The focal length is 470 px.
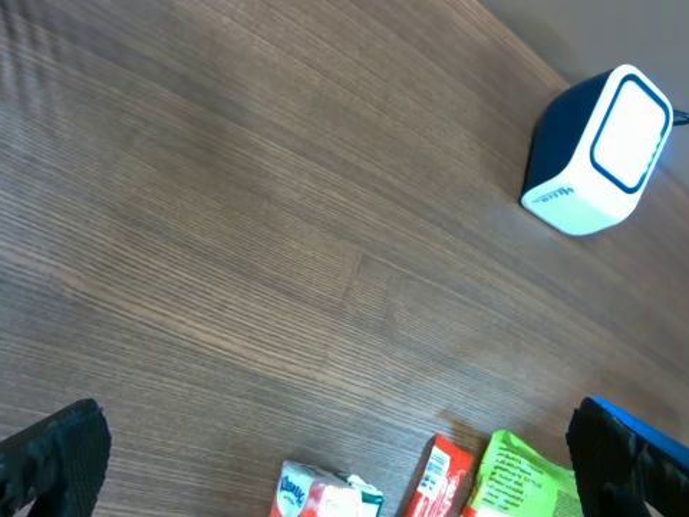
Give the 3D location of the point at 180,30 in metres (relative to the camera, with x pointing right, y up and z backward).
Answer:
(-0.103, 0.142, -0.289)

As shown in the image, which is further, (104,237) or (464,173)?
(464,173)

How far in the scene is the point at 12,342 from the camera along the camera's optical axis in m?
0.225

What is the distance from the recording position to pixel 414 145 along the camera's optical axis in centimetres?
36.9

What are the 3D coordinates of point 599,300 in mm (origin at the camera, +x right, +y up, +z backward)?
(252, -42, -460)

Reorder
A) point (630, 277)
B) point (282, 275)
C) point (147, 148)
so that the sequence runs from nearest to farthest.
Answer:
point (147, 148)
point (282, 275)
point (630, 277)

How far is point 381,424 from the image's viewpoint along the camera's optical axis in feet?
1.045

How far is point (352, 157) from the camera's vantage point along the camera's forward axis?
1.112ft

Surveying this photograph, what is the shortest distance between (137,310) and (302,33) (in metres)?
0.222

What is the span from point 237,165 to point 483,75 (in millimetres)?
255

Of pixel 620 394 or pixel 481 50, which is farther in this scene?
pixel 620 394

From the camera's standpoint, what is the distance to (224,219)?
28.6 cm

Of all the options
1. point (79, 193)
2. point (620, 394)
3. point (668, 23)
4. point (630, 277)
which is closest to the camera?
point (79, 193)

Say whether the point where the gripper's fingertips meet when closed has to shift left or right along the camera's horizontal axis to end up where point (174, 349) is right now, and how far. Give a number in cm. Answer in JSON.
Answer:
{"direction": "left", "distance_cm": 9.4}

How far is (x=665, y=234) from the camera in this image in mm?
539

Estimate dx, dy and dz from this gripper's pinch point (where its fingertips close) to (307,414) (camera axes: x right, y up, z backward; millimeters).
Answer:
(-22, -64, -199)

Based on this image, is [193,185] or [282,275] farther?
[282,275]

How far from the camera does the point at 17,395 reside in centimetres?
22.2

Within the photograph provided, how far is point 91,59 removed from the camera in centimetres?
26.1

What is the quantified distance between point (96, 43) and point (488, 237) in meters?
0.313

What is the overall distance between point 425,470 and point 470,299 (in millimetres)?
133

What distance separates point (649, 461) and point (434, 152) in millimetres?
329

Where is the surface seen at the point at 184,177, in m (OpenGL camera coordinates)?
(-0.096, 0.048, -0.277)

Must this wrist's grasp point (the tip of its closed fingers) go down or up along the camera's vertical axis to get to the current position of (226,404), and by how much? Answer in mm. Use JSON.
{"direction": "down", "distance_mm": 51}

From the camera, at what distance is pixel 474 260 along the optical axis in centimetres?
38.3

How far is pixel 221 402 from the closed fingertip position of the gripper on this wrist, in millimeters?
194
